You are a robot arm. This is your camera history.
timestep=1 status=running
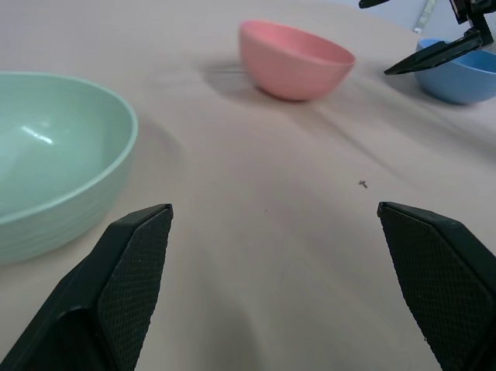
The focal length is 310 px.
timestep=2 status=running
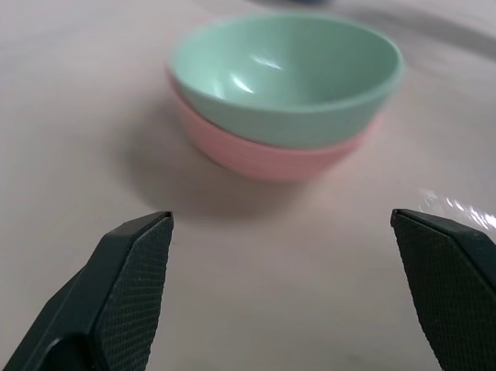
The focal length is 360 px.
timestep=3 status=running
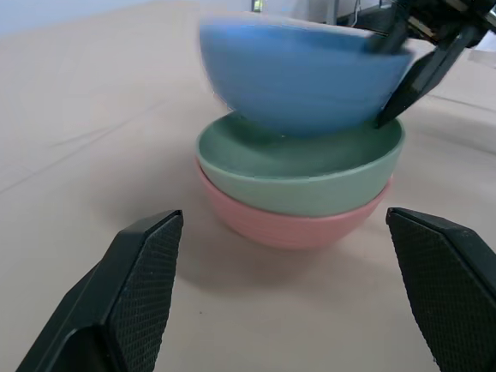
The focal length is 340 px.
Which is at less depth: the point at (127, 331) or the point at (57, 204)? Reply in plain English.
Comparing the point at (127, 331) and the point at (57, 204), the smaller distance from the camera belongs to the point at (127, 331).
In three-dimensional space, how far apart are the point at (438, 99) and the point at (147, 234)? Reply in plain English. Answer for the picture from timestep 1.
The segment joining the point at (438, 99) and the point at (147, 234) has a length of 47.4 centimetres.
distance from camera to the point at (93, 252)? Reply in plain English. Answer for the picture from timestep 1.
Along the camera's viewing axis, the point at (93, 252) is 6.6 centimetres out.
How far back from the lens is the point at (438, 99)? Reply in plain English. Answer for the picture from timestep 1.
Looking through the camera, the point at (438, 99) is about 42.5 centimetres away.
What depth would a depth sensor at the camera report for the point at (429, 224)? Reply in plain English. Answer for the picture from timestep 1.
The point at (429, 224) is at a depth of 7.6 centimetres.
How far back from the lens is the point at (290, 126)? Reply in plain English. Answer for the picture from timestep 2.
The range from the camera to the point at (290, 126) is 17.7 centimetres.
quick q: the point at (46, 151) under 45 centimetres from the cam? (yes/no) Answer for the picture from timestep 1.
Yes.
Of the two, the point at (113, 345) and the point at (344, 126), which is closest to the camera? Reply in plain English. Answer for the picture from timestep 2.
In the comparison between the point at (113, 345) and the point at (344, 126), the closer to the camera is the point at (113, 345).
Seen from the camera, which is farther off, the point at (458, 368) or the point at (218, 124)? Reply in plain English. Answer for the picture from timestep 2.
Seen from the camera, of the point at (458, 368) and the point at (218, 124) the further one is the point at (218, 124).
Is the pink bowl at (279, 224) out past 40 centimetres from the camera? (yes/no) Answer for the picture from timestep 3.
No.
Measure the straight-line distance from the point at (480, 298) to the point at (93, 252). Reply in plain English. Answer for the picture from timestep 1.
The point at (480, 298) and the point at (93, 252) are 8.0 centimetres apart.
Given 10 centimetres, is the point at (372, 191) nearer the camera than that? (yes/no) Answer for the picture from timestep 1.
No.
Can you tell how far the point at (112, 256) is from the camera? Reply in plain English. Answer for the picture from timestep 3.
The image puts the point at (112, 256) at a depth of 6.9 centimetres.
